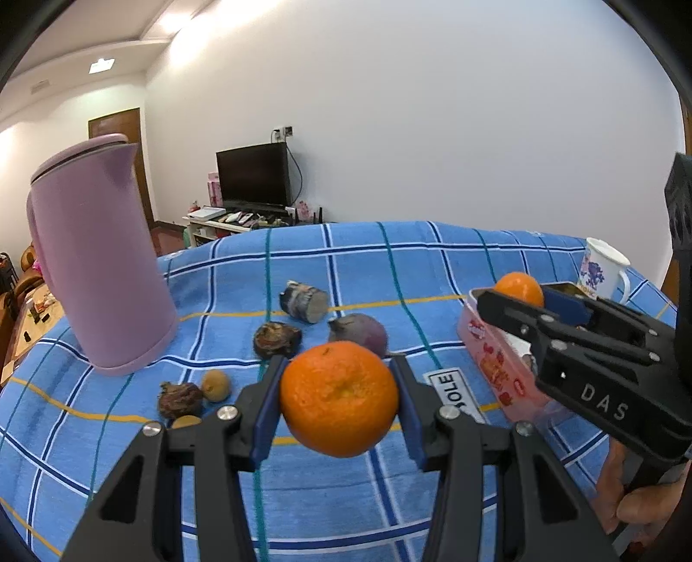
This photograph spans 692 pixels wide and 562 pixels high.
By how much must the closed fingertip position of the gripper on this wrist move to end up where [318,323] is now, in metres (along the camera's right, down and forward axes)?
(-0.022, -0.005, 0.153)

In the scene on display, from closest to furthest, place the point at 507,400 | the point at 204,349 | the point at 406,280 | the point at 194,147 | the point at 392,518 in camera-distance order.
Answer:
1. the point at 392,518
2. the point at 507,400
3. the point at 204,349
4. the point at 406,280
5. the point at 194,147

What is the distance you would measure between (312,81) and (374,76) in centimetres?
43.8

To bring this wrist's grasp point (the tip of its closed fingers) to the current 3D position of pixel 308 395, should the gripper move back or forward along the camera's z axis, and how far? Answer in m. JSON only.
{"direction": "back", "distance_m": 0.044}

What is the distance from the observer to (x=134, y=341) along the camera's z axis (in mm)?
206

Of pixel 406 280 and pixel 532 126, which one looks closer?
pixel 406 280

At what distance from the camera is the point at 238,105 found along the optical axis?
5.339 ft

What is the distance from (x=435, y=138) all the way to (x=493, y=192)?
1.304 ft

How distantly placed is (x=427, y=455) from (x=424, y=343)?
0.199 metres

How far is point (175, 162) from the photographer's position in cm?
246.1

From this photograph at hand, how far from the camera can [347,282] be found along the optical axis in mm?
325

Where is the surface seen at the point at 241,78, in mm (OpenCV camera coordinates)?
(-780, -1747, 1478)

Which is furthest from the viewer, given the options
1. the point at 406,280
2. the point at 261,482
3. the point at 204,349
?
the point at 406,280

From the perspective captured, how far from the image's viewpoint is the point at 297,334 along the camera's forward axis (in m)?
0.239

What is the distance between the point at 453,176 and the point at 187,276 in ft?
4.205

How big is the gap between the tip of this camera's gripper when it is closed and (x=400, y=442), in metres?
0.088

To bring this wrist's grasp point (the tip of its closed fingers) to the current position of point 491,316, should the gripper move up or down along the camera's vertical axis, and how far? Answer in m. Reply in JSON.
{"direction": "up", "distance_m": 0.024}

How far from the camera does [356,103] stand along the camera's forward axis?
47.93 inches

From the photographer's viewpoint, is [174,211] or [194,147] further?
[174,211]

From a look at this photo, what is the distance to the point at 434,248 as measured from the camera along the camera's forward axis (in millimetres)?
349

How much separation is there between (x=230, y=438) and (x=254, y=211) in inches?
77.53

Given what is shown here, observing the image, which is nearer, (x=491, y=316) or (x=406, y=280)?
(x=491, y=316)

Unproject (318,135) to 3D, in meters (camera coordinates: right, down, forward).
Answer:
(-0.127, -1.007, 1.440)

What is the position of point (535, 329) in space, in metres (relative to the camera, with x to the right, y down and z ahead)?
(0.089, 0.015, 0.095)

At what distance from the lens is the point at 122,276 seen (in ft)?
0.610

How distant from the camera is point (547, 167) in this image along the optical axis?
2.759ft

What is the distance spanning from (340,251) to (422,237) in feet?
0.393
